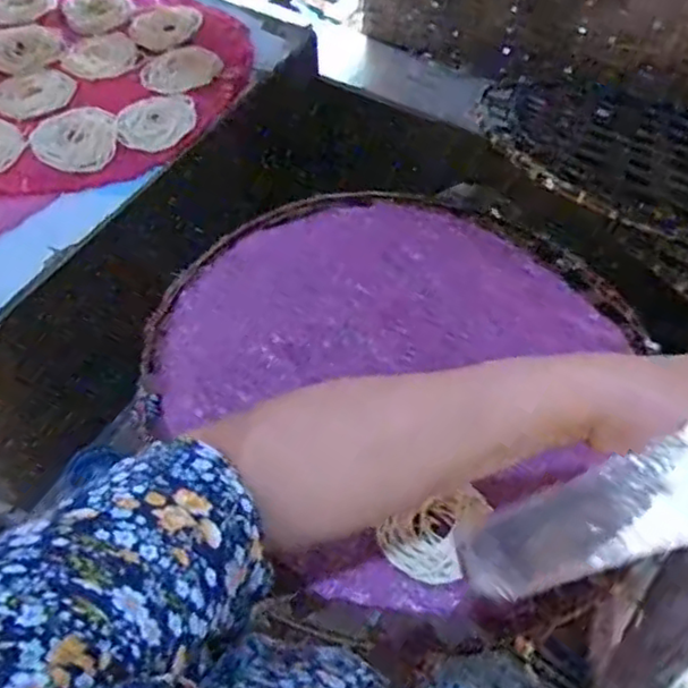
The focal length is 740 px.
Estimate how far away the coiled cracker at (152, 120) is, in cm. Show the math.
Endpoints: (116, 124), (196, 124)
Actual size ≈ 7.6 cm
Size in pixels = 196 - 116 = 80 px
Distance from the camera = focal length × actual size / size in pixels = 740 × 7.6 / 80 = 70.3 cm
